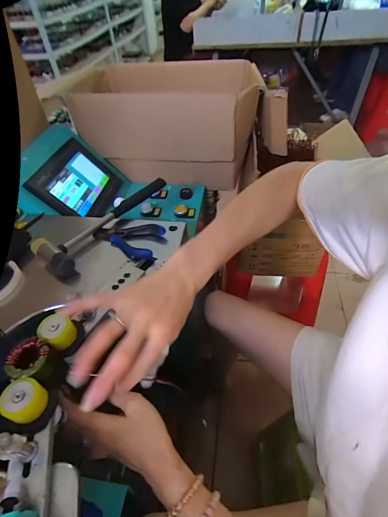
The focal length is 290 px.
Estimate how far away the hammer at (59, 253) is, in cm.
49.6
